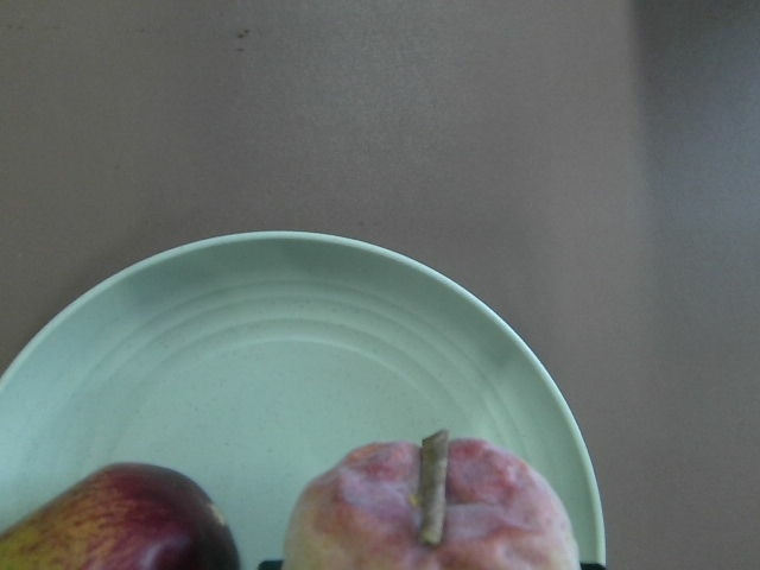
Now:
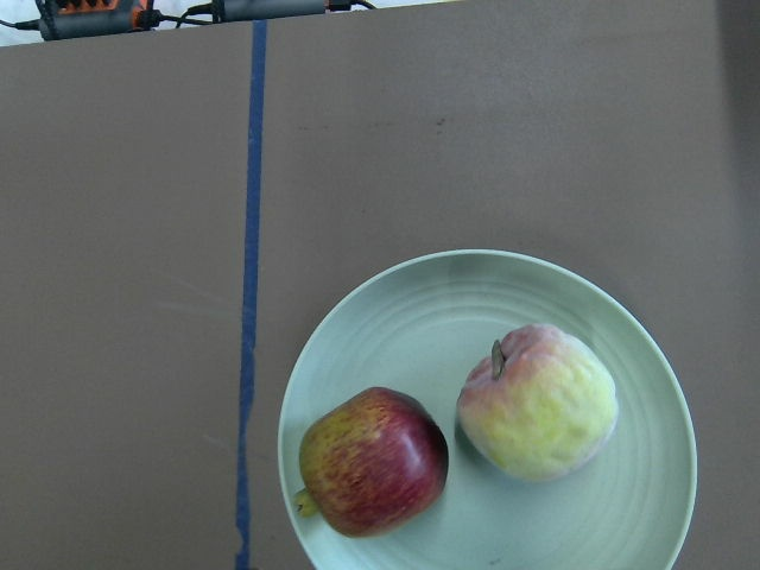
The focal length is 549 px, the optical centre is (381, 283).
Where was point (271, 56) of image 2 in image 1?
out of view
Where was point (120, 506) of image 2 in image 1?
out of view
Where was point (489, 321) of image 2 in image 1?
[318, 342]
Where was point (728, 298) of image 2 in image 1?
[635, 304]
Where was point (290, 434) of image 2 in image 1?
out of view
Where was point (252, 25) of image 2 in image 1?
out of view
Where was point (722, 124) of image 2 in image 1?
[630, 66]
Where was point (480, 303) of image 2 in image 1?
[300, 314]
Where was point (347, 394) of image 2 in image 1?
[83, 467]
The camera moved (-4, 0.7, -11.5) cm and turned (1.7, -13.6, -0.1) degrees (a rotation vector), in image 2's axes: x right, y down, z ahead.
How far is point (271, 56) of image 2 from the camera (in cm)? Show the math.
Same point in image 1: out of view, so can't triangulate
Depth: about 38.0 cm
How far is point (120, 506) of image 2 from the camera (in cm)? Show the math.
Same point in image 1: out of view, so can't triangulate
Depth: about 37.5 cm
